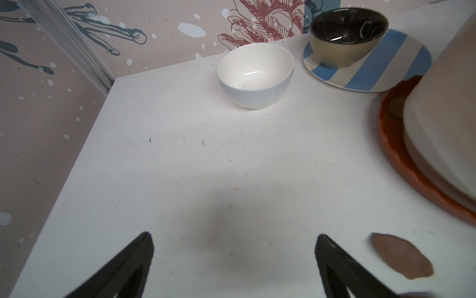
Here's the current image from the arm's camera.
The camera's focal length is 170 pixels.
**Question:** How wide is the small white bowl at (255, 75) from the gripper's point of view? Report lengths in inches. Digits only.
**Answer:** 4.4

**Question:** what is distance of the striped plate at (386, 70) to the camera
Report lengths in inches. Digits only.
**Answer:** 11.3

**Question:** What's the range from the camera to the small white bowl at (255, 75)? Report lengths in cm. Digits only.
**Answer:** 30.7

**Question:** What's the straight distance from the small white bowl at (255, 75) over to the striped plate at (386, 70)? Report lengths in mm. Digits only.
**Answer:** 225

